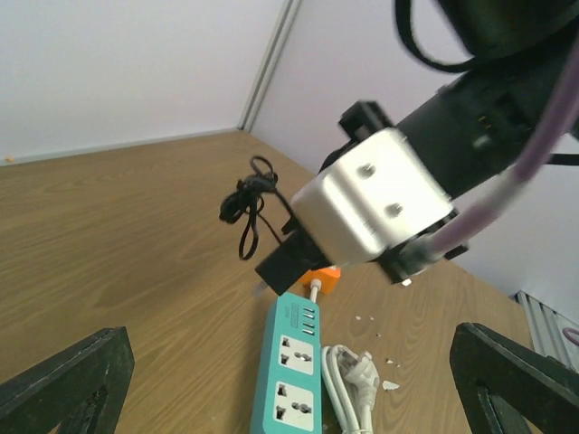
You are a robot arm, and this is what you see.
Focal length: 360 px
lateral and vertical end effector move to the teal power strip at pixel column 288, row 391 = Left 0.1 cm / down 17.7 cm
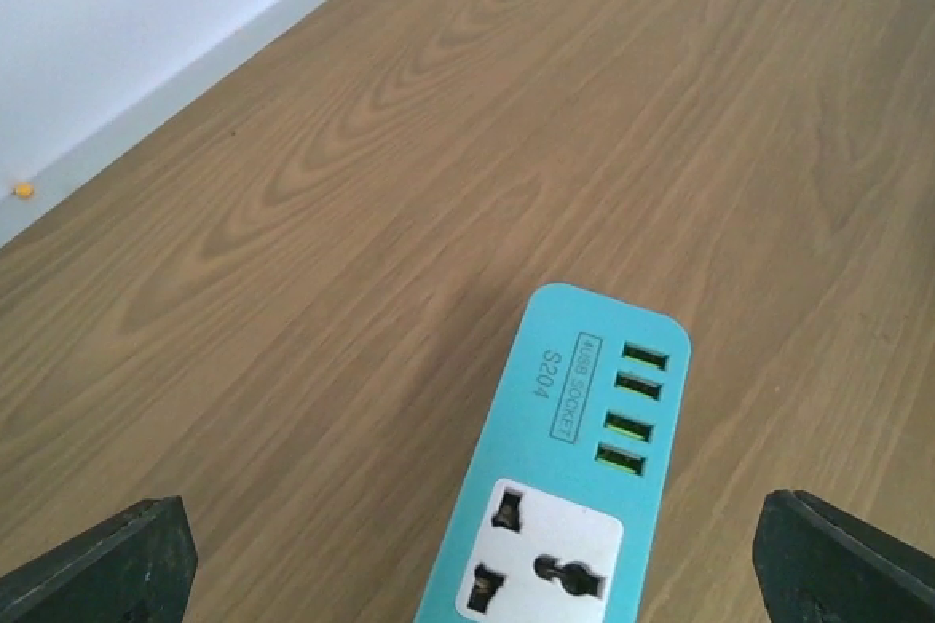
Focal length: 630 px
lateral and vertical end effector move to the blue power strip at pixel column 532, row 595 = Right 1.4 cm / down 5.2 cm
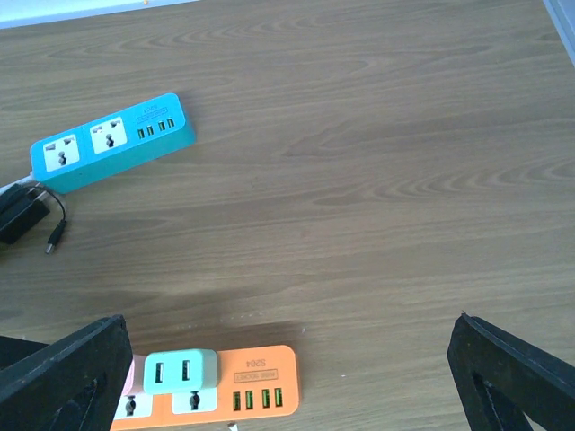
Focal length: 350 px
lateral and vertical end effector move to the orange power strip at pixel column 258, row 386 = Left 2.3 cm / down 15.6 cm
